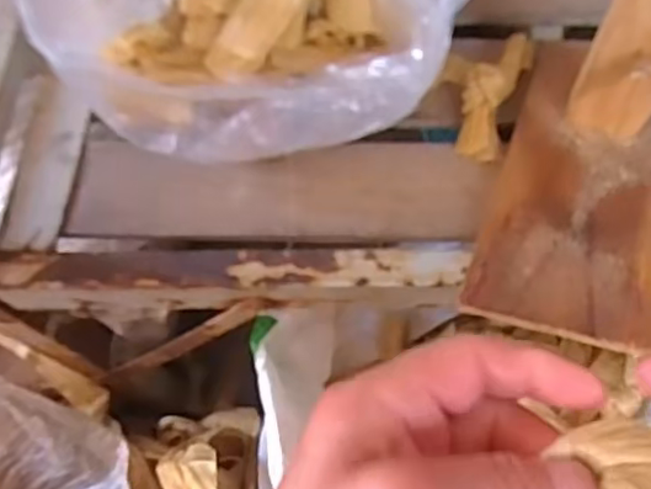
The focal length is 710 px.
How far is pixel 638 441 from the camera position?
0.19 meters

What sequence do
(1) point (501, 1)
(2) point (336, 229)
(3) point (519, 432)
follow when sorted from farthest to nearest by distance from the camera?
(1) point (501, 1), (2) point (336, 229), (3) point (519, 432)

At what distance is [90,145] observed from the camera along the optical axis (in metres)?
0.42

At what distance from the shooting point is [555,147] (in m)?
0.37

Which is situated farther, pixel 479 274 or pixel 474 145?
pixel 474 145

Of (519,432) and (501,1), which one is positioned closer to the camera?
(519,432)

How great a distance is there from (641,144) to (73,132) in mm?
318

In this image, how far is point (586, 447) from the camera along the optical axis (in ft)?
0.63

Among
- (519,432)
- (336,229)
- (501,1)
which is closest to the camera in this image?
(519,432)

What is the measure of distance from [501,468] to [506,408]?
0.111 feet

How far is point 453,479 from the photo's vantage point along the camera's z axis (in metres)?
0.17

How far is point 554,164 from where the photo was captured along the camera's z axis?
37.1 cm

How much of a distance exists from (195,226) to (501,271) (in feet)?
0.54

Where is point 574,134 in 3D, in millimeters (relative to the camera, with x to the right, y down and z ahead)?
(137, -61, 374)

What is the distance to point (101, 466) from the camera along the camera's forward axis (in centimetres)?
49.8

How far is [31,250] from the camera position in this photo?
1.315 feet

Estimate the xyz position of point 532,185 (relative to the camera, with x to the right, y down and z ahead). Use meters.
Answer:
(0.112, -0.032, 0.369)

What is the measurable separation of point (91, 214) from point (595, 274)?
268 mm

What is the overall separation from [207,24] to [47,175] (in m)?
0.12

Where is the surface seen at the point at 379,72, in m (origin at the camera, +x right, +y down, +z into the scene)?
(0.026, -0.080, 0.328)

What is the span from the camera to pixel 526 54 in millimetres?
393

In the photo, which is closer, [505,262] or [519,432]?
[519,432]

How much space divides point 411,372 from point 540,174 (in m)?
0.21
